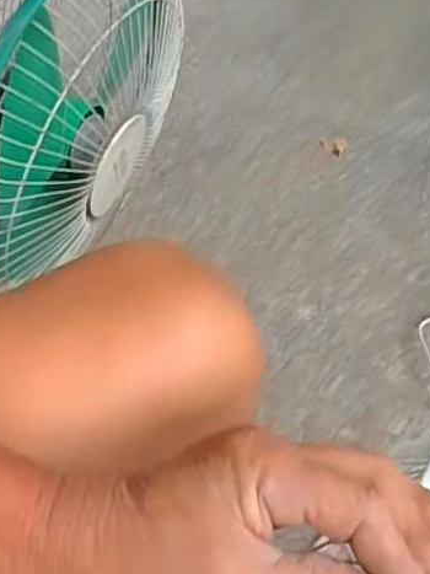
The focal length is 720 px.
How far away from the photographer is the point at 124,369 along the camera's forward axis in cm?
30.2

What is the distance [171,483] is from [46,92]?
0.309 metres

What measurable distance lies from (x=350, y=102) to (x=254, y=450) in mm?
1000

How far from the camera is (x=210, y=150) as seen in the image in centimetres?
108.2

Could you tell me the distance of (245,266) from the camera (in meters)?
0.919

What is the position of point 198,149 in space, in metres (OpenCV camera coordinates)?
(-0.026, -0.205, 1.078)

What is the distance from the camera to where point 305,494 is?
0.237 metres

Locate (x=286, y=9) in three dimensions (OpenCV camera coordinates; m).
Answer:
(0.129, -0.505, 1.325)

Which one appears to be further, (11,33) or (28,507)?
(11,33)

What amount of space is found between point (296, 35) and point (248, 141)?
1.060 ft

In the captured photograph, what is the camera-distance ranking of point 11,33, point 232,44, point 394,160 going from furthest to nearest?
point 232,44 > point 394,160 > point 11,33

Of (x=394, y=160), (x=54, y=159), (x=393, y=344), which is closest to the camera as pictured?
(x=54, y=159)

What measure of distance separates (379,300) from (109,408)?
25.45 inches

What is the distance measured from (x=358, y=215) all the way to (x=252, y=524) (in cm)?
80.5

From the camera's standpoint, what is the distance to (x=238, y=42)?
127.0cm

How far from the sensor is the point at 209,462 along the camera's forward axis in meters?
0.241

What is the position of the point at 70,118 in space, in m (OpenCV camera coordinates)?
(-0.103, -0.119, 0.507)

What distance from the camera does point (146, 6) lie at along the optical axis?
1.683ft

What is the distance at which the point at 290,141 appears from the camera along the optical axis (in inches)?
43.10

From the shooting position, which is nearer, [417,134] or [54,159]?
[54,159]

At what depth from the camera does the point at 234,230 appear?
0.986m

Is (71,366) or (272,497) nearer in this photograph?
(272,497)

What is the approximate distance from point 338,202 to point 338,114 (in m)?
0.192
